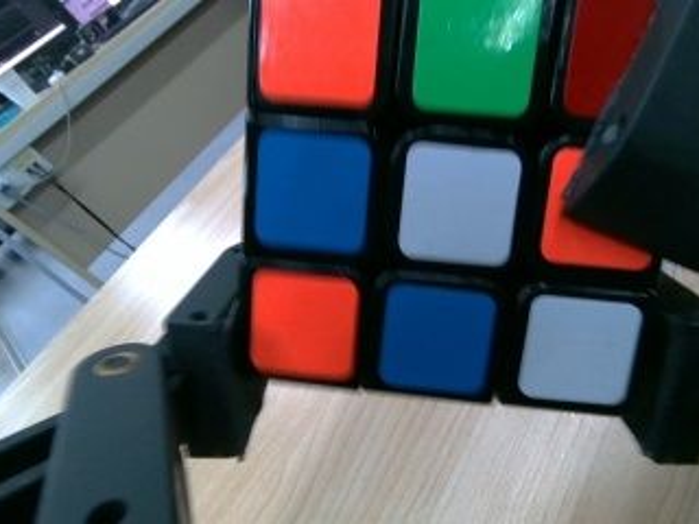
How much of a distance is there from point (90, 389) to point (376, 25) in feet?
0.21

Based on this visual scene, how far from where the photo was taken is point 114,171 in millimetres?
1485

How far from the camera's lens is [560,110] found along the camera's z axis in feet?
0.22

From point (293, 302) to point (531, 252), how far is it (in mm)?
38

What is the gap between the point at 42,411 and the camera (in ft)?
1.24

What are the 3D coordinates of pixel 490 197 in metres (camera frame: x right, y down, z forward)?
(0.021, -0.010, 0.070)

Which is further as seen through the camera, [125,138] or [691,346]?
[125,138]

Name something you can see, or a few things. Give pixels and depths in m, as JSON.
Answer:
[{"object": "puzzle cube", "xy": [448, 208], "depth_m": 0.071}]

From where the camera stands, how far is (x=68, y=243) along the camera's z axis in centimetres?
144.3

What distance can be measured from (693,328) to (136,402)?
7.8 cm

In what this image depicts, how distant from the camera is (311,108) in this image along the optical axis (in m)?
0.07

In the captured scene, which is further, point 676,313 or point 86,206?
point 86,206

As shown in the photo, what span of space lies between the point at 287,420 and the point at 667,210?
0.680 ft

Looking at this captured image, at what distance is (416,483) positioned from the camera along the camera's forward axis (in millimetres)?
185

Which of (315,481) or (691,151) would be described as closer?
(691,151)

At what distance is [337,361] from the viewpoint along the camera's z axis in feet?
0.25

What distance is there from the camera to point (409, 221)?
0.238ft

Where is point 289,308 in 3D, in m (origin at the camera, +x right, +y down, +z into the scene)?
(-0.010, 0.008, 0.077)
